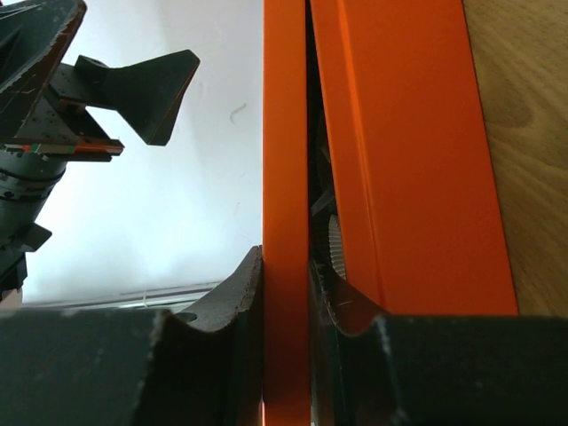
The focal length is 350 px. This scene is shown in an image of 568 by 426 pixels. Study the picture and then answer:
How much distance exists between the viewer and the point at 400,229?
4.71 inches

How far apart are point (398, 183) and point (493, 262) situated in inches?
1.66

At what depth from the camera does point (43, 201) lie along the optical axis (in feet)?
0.958

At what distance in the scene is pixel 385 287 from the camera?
11.8cm

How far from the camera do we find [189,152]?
22.03 inches

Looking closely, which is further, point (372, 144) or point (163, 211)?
point (163, 211)

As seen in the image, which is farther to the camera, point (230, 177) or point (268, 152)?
point (230, 177)

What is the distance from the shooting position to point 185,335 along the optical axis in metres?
0.038

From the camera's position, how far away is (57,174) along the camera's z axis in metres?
0.272

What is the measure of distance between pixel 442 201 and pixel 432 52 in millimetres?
53

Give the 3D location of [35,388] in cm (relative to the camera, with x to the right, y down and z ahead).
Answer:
(-2.3, 1.6, 3.1)

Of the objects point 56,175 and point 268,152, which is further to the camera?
point 56,175

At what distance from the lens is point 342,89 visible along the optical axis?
125 mm

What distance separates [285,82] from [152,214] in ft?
1.878

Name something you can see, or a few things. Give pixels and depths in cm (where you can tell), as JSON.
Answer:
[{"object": "box wall", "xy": [399, 160], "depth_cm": 12.1}, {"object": "white paper cup", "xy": [336, 248]}]

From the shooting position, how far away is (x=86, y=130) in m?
0.244

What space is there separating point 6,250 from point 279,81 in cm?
31.2

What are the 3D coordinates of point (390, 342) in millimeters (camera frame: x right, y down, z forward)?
(10, 12, 32)
